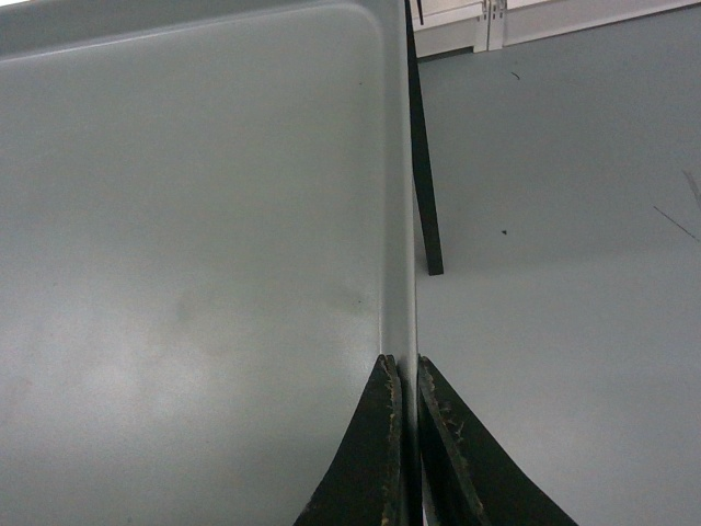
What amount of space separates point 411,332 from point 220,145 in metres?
0.09

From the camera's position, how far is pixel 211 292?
122 mm

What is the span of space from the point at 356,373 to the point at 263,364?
0.94 inches

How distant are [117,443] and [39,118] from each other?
0.14m

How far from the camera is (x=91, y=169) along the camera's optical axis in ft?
0.50

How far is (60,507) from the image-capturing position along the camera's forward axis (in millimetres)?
109

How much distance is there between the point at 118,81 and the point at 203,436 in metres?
0.14

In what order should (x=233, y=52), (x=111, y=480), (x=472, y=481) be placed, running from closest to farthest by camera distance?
(x=472, y=481), (x=111, y=480), (x=233, y=52)

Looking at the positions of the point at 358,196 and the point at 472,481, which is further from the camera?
the point at 358,196

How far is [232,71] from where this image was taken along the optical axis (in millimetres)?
162

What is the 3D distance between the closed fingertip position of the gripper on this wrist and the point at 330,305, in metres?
0.03

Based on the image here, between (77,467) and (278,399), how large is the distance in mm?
55

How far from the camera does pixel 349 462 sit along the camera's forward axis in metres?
0.07

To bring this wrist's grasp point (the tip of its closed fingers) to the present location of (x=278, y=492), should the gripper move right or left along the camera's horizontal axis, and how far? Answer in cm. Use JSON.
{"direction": "left", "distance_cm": 2.7}

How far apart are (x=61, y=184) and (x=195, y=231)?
2.42 inches

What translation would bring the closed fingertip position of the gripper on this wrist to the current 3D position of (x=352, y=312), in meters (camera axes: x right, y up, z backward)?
(-0.010, 0.012, -0.013)

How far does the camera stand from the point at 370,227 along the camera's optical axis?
12.6 centimetres

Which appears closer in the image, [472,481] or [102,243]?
[472,481]

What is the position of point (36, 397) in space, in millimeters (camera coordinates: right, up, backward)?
(-89, -35, -123)

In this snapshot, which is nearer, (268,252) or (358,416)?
(358,416)

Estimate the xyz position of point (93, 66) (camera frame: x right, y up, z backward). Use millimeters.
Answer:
(-107, 84, -178)

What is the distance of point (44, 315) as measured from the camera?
131mm

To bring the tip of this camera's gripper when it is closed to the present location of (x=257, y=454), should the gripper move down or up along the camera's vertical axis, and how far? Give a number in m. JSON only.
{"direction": "down", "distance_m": 0.021}

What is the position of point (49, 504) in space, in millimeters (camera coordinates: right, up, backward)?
(-77, -58, -110)

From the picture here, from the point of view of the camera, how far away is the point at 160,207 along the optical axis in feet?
0.45

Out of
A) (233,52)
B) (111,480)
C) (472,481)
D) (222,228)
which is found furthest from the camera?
(233,52)

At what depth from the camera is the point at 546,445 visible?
842 millimetres
